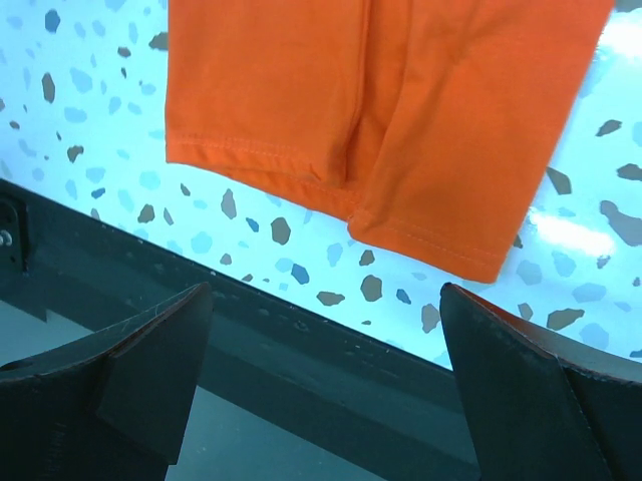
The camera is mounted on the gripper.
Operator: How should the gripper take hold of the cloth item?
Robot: Pinch a fold gently and lift slowly
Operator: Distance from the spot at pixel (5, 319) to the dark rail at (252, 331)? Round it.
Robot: About 29 cm
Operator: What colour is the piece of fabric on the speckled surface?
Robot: Bright orange
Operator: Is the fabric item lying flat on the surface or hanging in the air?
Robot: Lying flat
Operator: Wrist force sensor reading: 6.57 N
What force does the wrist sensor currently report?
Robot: The wrist sensor reports a force of 6.57 N.
